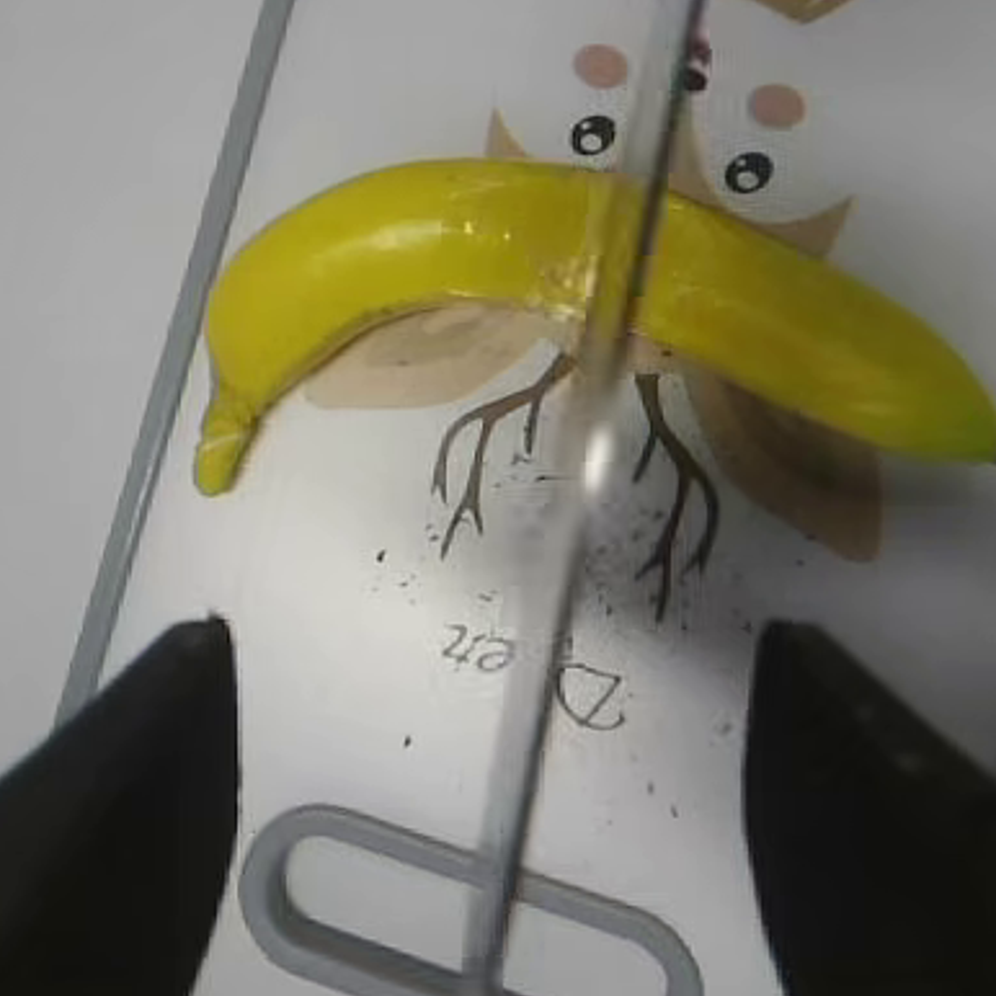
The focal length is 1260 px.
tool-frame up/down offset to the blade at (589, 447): Down 5 cm.
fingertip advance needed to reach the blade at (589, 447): 18 cm.
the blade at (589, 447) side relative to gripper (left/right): Right.
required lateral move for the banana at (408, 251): Left.
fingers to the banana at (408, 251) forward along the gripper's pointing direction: 17 cm.
